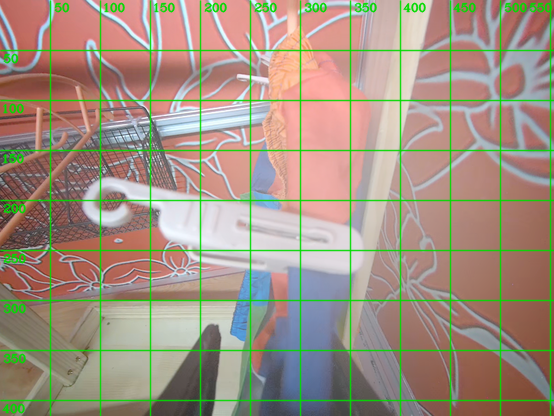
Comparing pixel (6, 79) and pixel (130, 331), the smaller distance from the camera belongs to pixel (6, 79).
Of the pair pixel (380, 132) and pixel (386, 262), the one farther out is pixel (386, 262).
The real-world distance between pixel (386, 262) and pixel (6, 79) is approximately 73.2 centimeters.
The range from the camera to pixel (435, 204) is 33.1 centimeters.
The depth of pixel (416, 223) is 37.5 centimeters.
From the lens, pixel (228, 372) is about 45.0 centimeters away.
